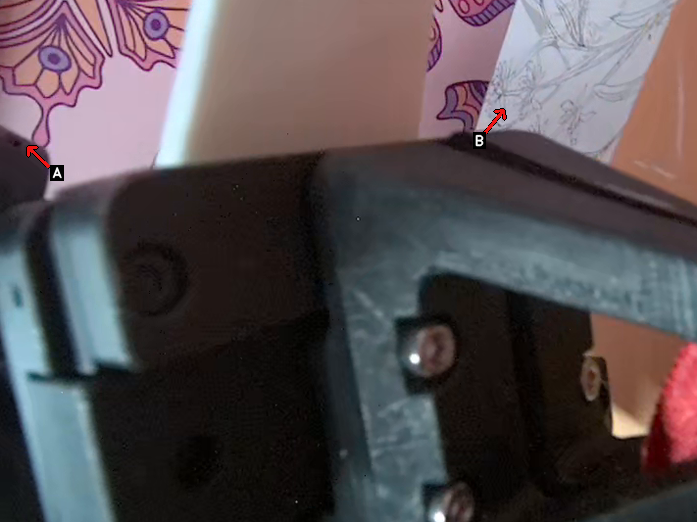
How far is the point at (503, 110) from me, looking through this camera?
Approximately 54.1 centimeters

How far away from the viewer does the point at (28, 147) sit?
Approximately 16.1 centimeters

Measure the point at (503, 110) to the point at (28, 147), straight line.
Approximately 43.8 centimeters

